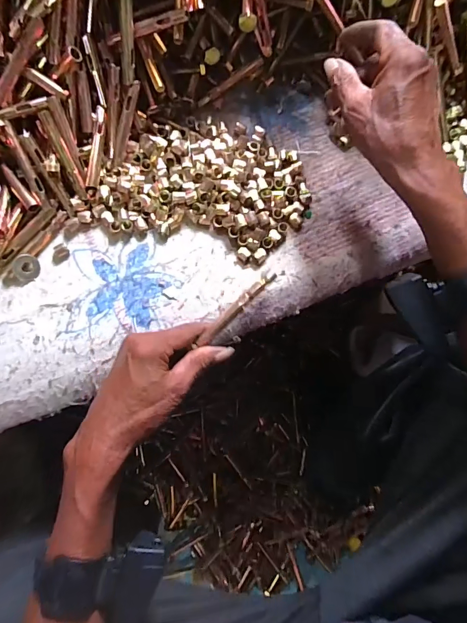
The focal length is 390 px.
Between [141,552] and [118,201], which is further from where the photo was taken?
[118,201]

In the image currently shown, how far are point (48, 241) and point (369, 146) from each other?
31.5cm

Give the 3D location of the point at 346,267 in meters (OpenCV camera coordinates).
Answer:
(0.119, -0.046, 0.414)

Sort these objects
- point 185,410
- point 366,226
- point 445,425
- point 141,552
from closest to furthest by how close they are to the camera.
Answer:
point 141,552, point 445,425, point 366,226, point 185,410

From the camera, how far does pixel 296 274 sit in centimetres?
41.0

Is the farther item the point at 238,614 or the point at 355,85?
the point at 238,614

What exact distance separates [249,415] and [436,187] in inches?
22.31

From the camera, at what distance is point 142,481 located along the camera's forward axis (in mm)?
779

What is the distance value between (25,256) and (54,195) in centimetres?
6.8

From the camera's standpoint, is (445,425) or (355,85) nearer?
(355,85)

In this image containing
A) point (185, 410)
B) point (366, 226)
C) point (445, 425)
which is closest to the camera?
point (445, 425)

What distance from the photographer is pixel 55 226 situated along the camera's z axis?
401 millimetres

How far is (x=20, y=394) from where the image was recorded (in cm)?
37.0

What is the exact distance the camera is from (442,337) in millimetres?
335

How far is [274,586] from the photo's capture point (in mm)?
772

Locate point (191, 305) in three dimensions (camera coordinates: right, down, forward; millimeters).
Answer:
(-43, -6, 400)

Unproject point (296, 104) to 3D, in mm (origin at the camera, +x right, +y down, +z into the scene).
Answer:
(74, -243, 464)

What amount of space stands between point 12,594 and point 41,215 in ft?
1.143

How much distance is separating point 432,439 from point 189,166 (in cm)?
37.0

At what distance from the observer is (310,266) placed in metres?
0.413

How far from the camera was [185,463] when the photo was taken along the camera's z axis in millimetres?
747

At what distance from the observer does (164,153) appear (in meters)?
0.418

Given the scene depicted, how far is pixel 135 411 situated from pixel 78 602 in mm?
140
